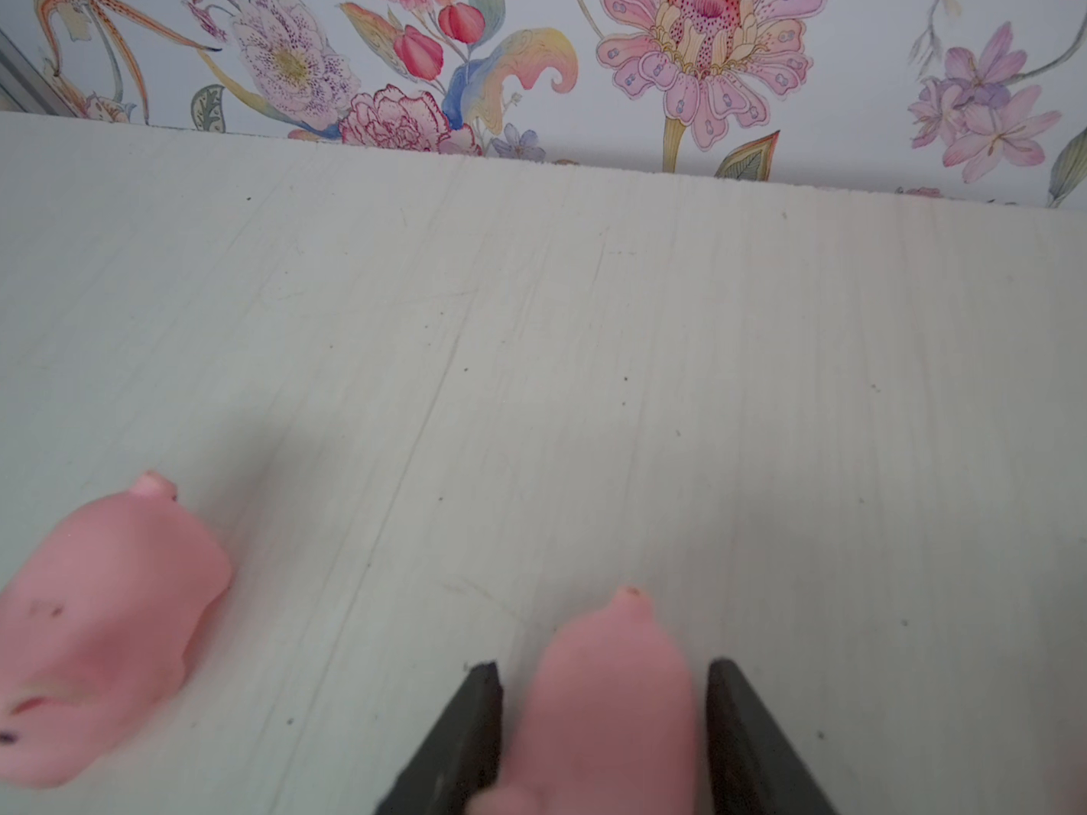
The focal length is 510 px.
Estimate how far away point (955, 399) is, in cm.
13.0
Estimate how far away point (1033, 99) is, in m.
0.326
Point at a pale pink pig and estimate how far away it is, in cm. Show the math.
Position in the image: (55, 671)
Edges: (30, 557), (137, 726)
Apparent span = √((137 - 30)² + (726 - 557)²) = 200 px
Actual span ≈ 3.5 cm
Depth = focal length · actual span / apparent span = 510 · 3.5 / 200 = 8.9 cm
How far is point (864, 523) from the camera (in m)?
0.116
